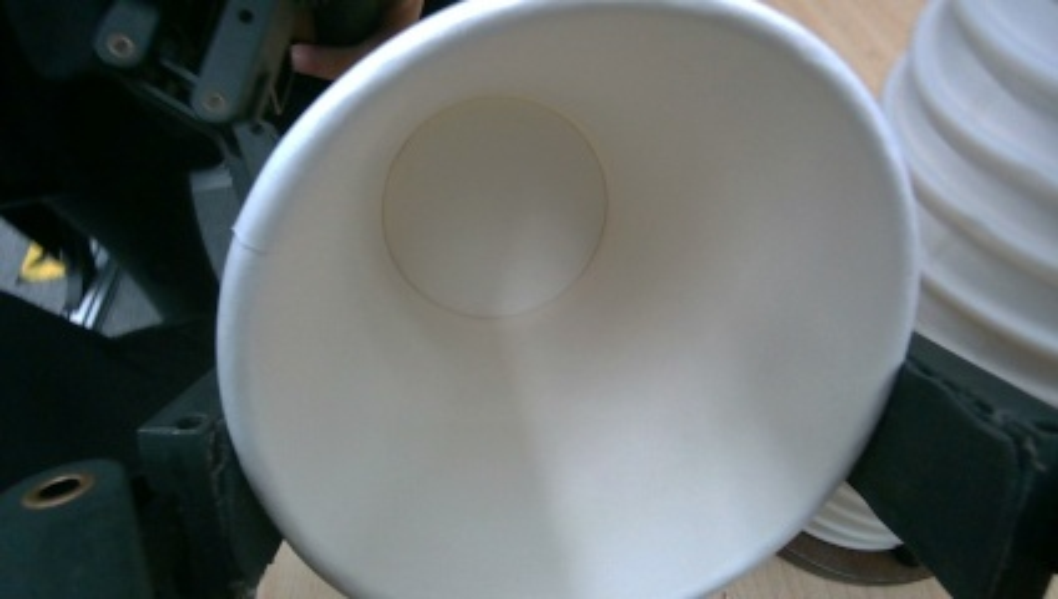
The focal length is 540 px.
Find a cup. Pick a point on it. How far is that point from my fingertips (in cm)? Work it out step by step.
Where the fingertips would meet: at (571, 330), depth ~ 11.2 cm
Cup: at (562, 325), depth ~ 11.6 cm
Ahead = object depth - fingertip depth = 11.6 - 11.2 = 0.4 cm
Right of the fingertips ~ -0.1 cm
Down from the fingertips ~ -0.1 cm
Distance = sqrt(ahead**2 + right**2 + down**2) = sqrt(0.4**2 + (-0.1)**2 + (-0.1)**2) = 0.4 cm
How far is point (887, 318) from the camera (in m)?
0.07
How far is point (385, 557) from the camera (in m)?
0.07
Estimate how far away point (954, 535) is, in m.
0.07
